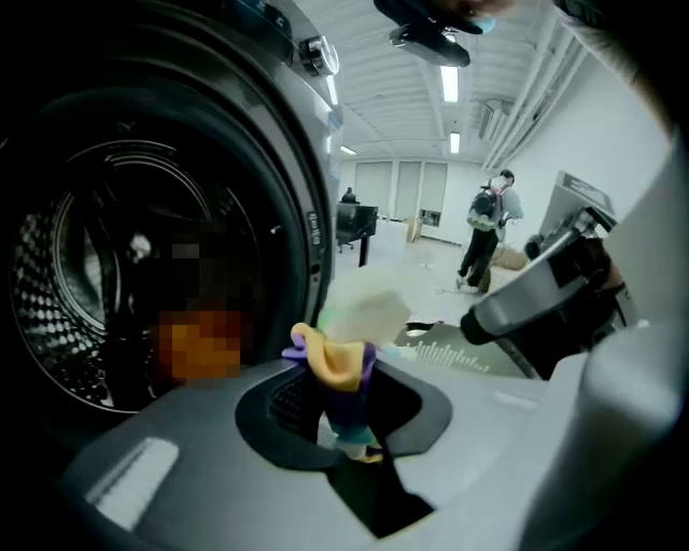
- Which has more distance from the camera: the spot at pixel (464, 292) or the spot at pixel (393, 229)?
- the spot at pixel (393, 229)
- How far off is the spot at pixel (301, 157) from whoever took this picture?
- 6.7 in
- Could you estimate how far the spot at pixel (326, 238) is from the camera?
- 10.6 in
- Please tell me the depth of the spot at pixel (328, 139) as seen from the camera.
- 7.6 in
